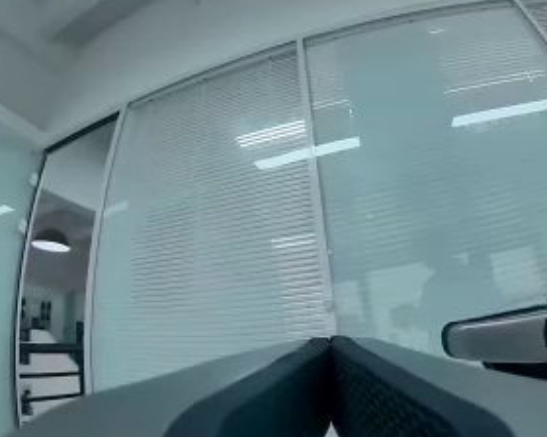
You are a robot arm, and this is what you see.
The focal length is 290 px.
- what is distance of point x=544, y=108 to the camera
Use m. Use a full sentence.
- Along the camera's viewing axis, point x=544, y=108 is 0.75 metres out.
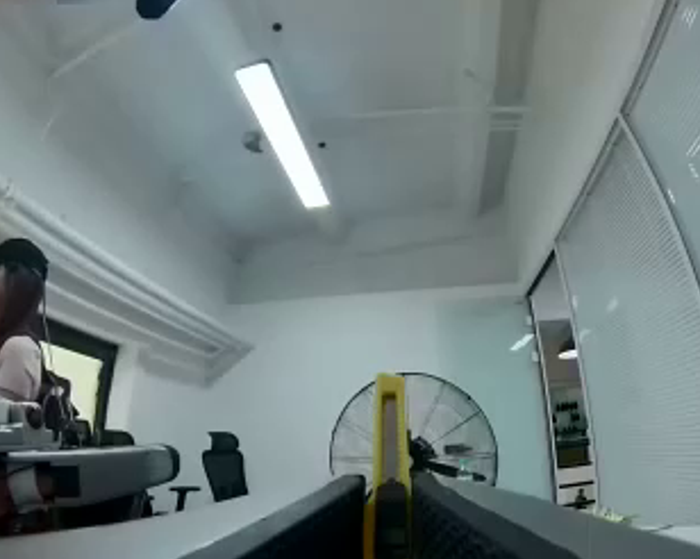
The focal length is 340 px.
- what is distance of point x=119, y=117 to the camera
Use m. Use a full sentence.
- Along the camera's viewing axis, point x=119, y=117 is 2.46 metres out.
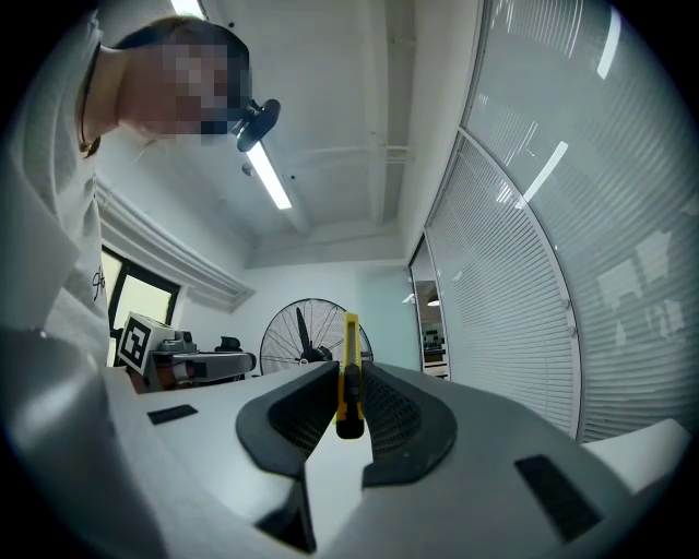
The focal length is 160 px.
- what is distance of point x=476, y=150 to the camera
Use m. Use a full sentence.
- Along the camera's viewing axis, point x=476, y=150 is 0.70 metres out.
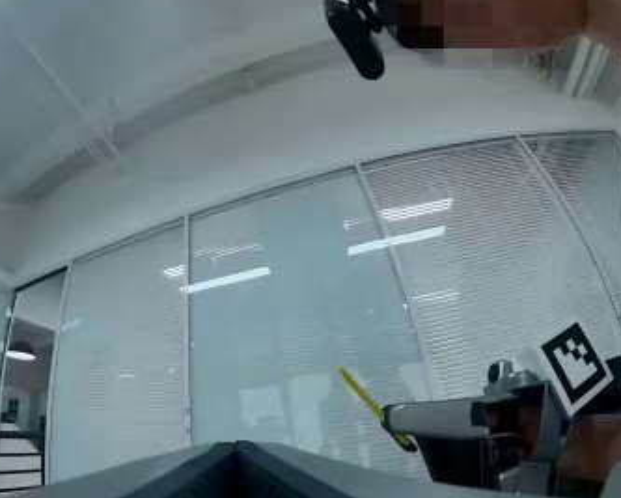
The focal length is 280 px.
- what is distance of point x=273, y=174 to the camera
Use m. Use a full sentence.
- Along the camera's viewing axis, point x=273, y=174 is 1.81 metres out.
